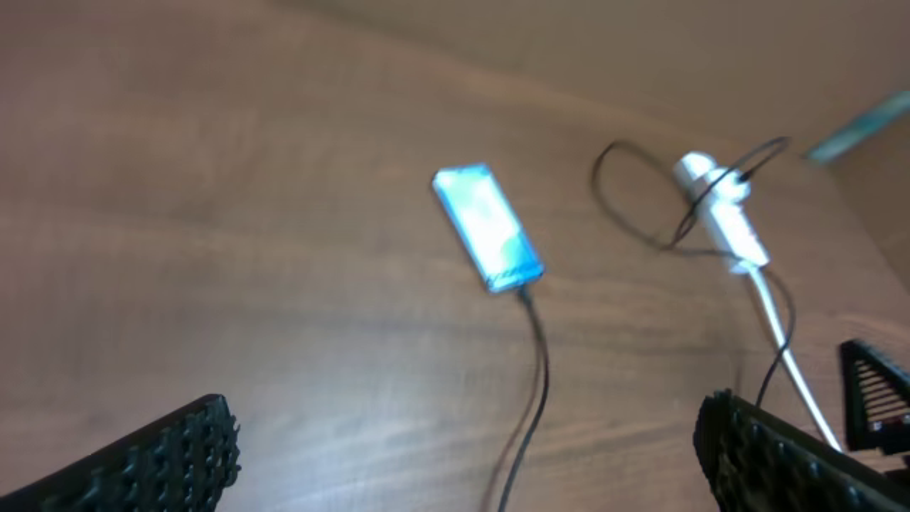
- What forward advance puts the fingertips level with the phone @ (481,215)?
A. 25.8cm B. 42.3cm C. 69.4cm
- B
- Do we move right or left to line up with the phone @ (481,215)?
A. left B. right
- B
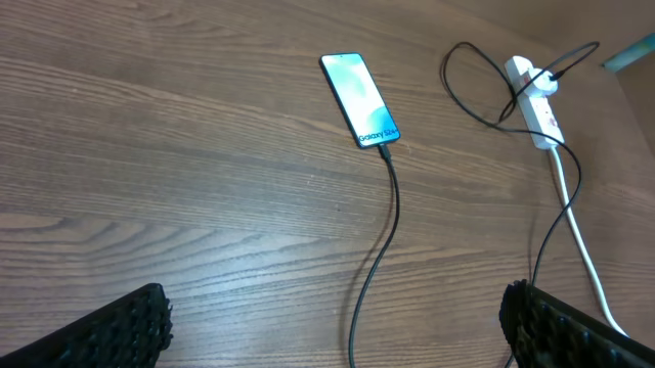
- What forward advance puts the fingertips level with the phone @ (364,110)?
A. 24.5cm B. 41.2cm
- B
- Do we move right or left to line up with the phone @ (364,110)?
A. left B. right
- B
